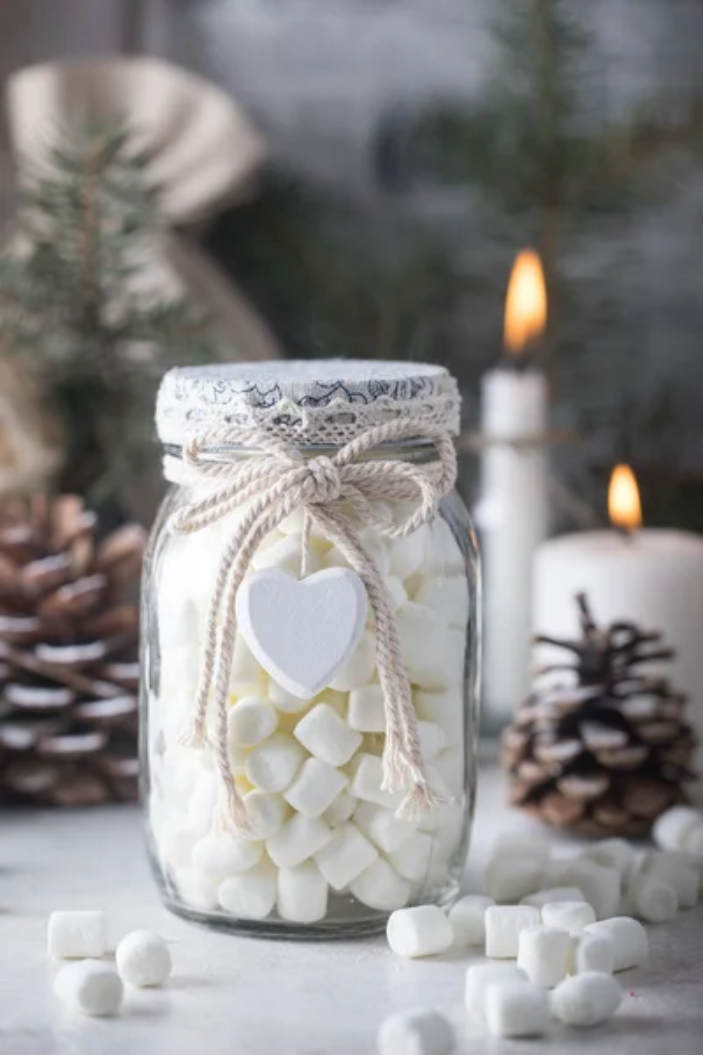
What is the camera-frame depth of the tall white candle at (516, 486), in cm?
69.8
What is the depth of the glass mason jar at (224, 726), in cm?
50.7
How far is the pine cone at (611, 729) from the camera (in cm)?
60.5
